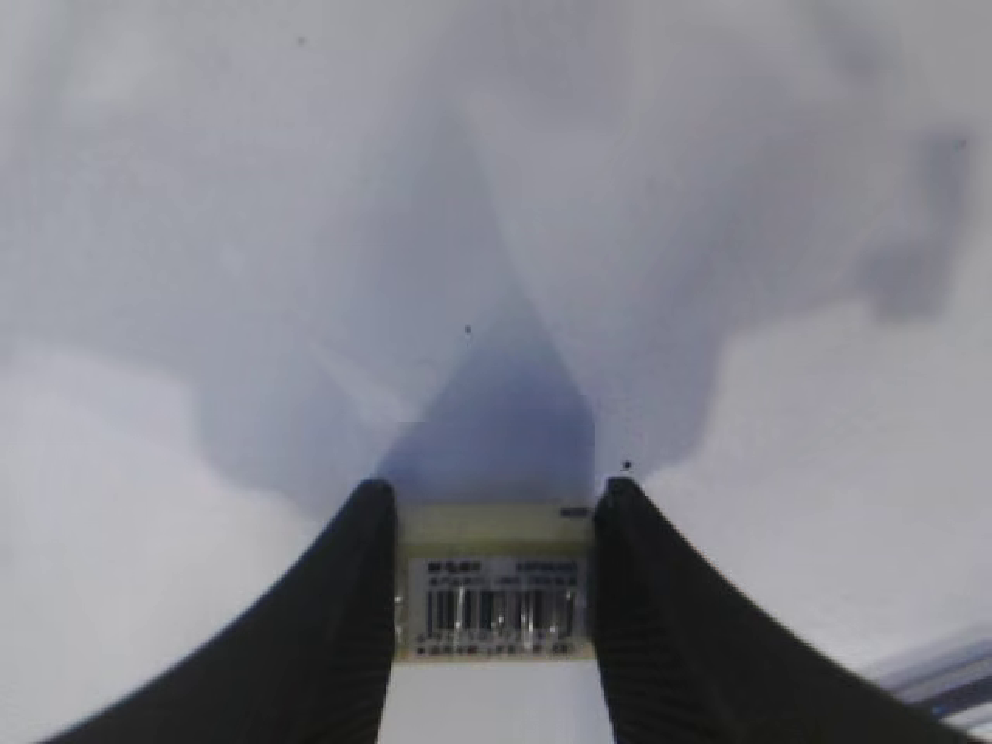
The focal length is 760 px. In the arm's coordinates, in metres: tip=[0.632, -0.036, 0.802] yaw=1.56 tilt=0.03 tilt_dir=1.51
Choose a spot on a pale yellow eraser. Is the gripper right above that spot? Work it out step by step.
Pale yellow eraser: pixel (492, 599)
Where the gripper would land: (491, 502)
Offset right in the image ≈ 0.000 m
Offset up in the image ≈ -0.007 m
Image right, in the arm's axes = (cos(yaw), sin(yaw)) = (cos(1.56), sin(1.56)) = (0.011, 1.000)
Image up, in the arm's axes = (-sin(yaw), cos(yaw)) = (-1.000, 0.011)
Move = offset right × image right + offset up × image up = 0.000 × (0.011, 1.000) + (-0.007) × (-1.000, 0.011) = (0.007, 0.000) m
New position = tip + move = (0.632, -0.036) + (0.007, 0.000) = (0.639, -0.036) m
Length of the move = √(0.007² + 0.000²) = 0.007 m
Lined up (within 0.02 m)? 0.007 < 0.02, so yes
